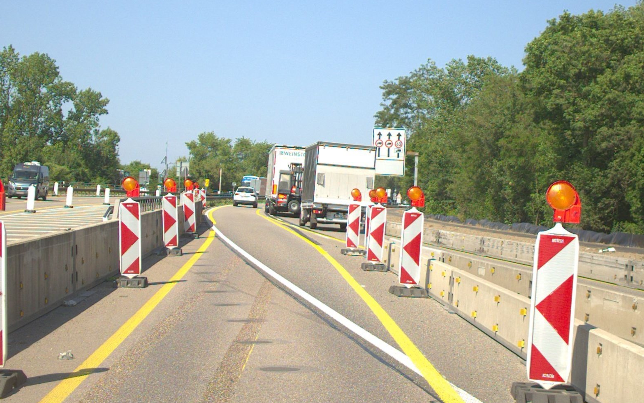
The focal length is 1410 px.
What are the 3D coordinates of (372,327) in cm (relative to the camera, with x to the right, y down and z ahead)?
(52, 129, 1459)

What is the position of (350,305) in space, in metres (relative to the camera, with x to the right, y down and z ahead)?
(0.36, 1.27, 17.23)

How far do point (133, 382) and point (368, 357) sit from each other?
237 centimetres

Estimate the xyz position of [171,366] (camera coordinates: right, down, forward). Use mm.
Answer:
(-1213, 1315, 11334)

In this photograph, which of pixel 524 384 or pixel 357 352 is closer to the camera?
pixel 524 384

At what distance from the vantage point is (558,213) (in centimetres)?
7076

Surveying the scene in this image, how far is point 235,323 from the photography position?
48.5 feet

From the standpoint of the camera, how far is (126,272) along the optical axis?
22086mm

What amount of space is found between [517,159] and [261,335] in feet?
211

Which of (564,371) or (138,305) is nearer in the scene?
(564,371)

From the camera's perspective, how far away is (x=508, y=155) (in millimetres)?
76935

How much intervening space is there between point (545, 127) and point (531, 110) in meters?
1.18

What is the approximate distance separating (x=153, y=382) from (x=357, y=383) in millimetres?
1519

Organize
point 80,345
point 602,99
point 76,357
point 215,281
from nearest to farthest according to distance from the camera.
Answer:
point 76,357 → point 80,345 → point 215,281 → point 602,99

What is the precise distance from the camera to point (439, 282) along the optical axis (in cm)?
1965

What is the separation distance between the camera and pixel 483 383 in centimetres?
1079

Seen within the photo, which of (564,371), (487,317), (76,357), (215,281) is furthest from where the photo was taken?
(215,281)

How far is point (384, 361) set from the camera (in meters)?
11.8

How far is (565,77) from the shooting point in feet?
211

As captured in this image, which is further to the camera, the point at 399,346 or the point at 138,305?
the point at 138,305

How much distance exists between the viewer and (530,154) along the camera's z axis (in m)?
74.0

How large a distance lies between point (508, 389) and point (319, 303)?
23.8 feet

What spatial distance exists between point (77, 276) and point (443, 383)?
25.1 ft
